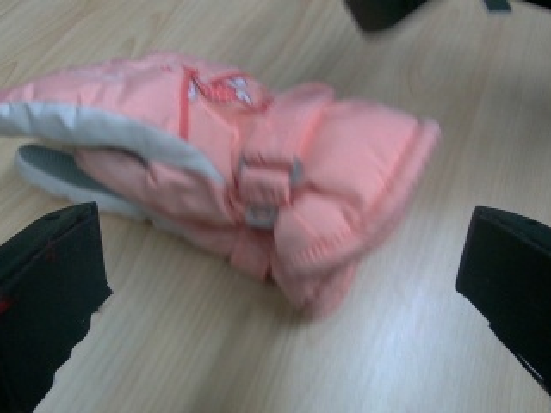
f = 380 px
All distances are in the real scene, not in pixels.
Can you measure point (377, 188) to point (505, 267)? Reply in plain English.
Just about 68 mm.
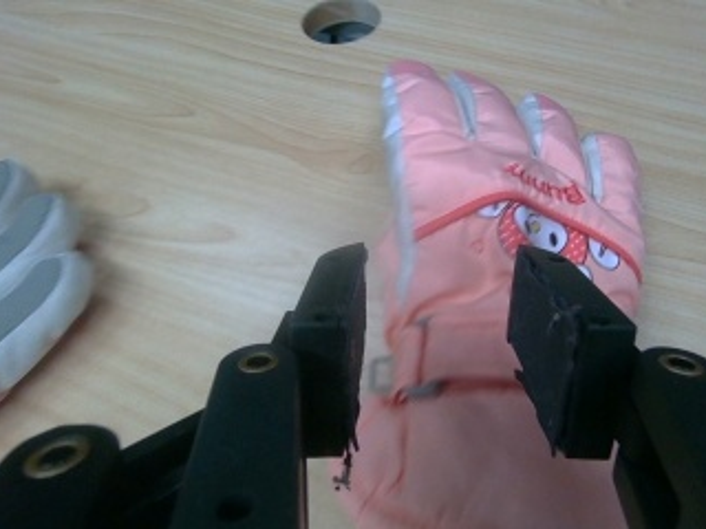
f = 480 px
Can you measure point (462, 56) to point (268, 173)? Reply in plain English.
Just about 130 mm.
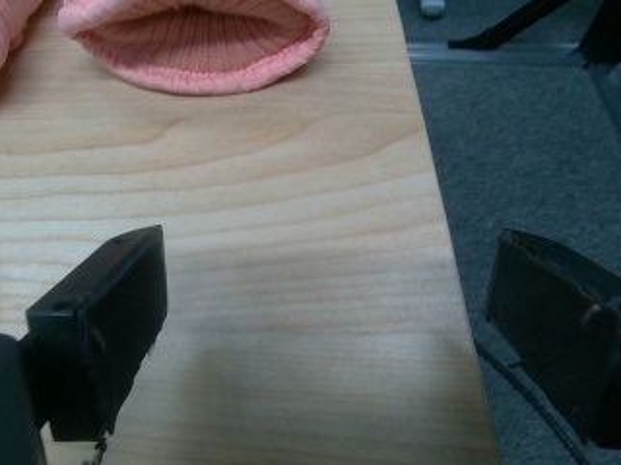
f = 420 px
Can you measure point (317, 274) to point (103, 291)? Reply in plain English.
Just about 67 mm.
